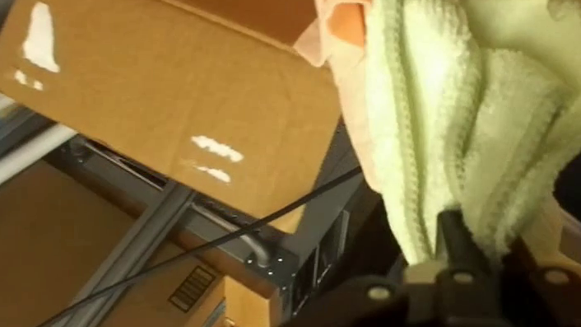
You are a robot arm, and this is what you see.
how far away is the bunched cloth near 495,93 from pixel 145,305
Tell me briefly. Roughly 944 mm.
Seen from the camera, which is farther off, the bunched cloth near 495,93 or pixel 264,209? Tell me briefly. Pixel 264,209 is more distant.
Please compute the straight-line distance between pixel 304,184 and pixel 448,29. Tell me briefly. It's about 231 mm.
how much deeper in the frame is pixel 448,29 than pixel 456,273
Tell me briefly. Roughly 32 mm.
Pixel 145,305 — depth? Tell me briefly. It's 1016 mm away.
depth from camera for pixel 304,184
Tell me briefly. Maybe 380 mm.
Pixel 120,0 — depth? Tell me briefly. I'd estimate 441 mm.
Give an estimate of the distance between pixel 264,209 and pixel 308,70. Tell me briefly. The distance is about 93 mm.
